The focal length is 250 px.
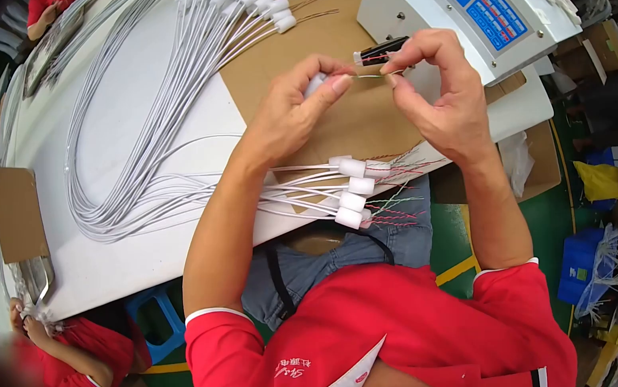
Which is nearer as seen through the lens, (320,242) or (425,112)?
(425,112)

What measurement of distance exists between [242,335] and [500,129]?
1.779ft

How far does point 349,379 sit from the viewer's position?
17.3cm

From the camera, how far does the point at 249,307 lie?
49.1 cm

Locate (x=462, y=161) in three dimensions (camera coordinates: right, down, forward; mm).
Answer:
(144, -32, 198)

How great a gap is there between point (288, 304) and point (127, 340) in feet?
2.544

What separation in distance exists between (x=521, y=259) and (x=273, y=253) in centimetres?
46.4

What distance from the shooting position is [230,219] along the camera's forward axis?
26.7 cm

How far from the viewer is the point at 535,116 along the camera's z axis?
13.54 inches

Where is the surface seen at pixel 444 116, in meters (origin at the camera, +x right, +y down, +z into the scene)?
(0.110, -0.065, 0.173)

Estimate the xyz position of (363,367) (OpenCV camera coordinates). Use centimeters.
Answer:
(5.0, 16.6, 18.7)

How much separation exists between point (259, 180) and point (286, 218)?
103 millimetres

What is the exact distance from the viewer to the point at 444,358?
161mm

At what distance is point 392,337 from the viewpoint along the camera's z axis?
228 millimetres

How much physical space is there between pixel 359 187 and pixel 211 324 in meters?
0.260

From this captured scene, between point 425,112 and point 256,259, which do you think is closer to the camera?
point 425,112

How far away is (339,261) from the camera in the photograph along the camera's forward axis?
493mm

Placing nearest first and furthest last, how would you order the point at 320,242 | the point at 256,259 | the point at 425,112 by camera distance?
the point at 425,112 → the point at 256,259 → the point at 320,242

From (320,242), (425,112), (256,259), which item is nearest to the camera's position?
(425,112)

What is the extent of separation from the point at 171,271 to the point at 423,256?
1.659 feet

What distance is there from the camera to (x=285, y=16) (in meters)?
0.336

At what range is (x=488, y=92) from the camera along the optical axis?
0.350 metres
